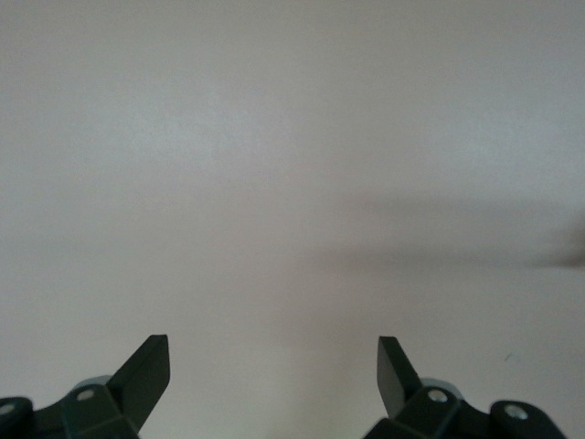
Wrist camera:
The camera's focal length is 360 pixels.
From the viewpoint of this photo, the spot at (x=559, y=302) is 60.9 centimetres away.
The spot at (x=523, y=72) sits 54.9 centimetres from the camera.
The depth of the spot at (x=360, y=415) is 65.8 centimetres.
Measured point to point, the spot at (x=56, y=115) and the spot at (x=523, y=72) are 75.6 centimetres apart.
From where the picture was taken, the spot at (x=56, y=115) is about 58.2 centimetres away.
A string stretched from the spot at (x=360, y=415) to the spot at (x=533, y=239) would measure 44.0 centimetres.
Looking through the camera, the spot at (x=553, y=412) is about 64.4 centimetres away.
